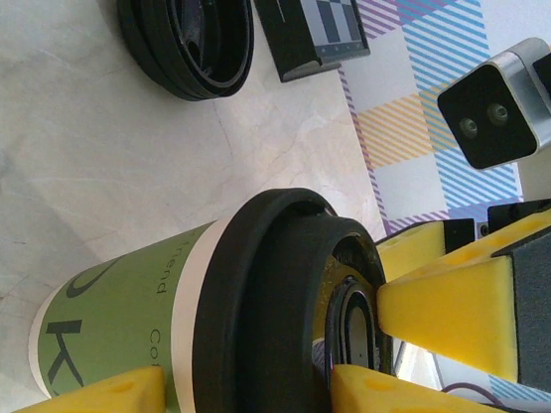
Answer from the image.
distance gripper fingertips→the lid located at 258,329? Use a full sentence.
Right now, the lid located at 258,329 is 17 millimetres from the gripper tips.

